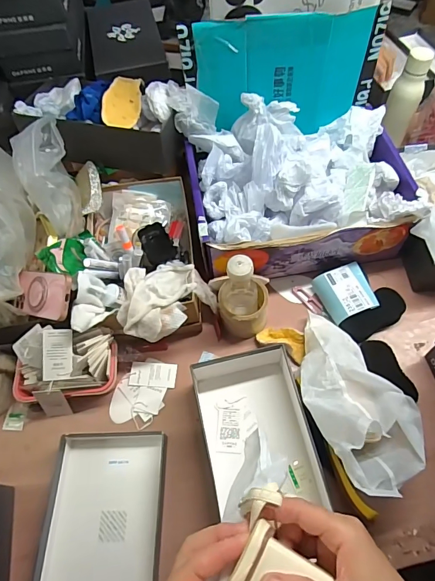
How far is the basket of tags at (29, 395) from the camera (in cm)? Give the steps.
Opposite edges: (11, 388), (117, 366)
Real size across the view ≈ 17.9 cm
Apparent size = √((117 − 11)² + (388 − 366)²) = 108 px
Focal length ≈ 380 px
Distance = focal length × real size / apparent size = 380 × 17.9 / 108 = 63.0 cm
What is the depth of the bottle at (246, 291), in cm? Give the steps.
Opposite edges: (246, 255), (237, 338)
Real size across the view ≈ 14.3 cm
Apparent size = √((246 − 237)² + (338 − 255)²) = 83 px
Distance = focal length × real size / apparent size = 380 × 14.3 / 83 = 65.5 cm
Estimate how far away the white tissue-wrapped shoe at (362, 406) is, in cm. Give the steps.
Opposite edges: (309, 313), (413, 477)
Real size across the view ≈ 29.6 cm
Apparent size = √((413 − 309)² + (477 − 313)²) = 194 px
Distance = focal length × real size / apparent size = 380 × 29.6 / 194 = 58.0 cm
